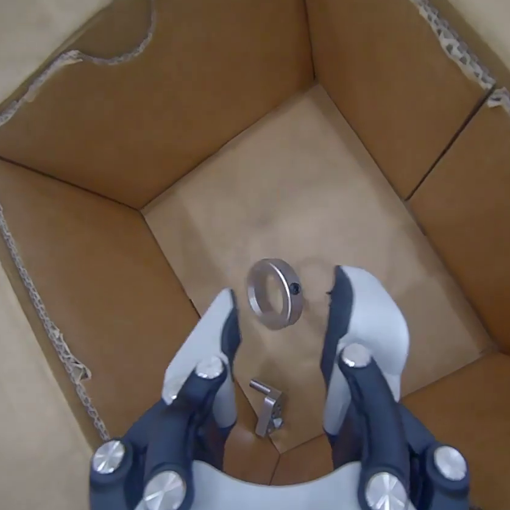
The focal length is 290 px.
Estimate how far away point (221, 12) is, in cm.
16.5
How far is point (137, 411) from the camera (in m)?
0.167
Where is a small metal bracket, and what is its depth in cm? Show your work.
Location: (270, 418)
Endpoints: (266, 384), (272, 431)
Apparent size = √((272 - 266)² + (431 - 384)²) = 47 px
Physical size ≈ 4.3 cm
Distance = focal length · physical size / apparent size = 290 · 4.3 / 47 = 26.5 cm
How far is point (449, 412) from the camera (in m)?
0.194
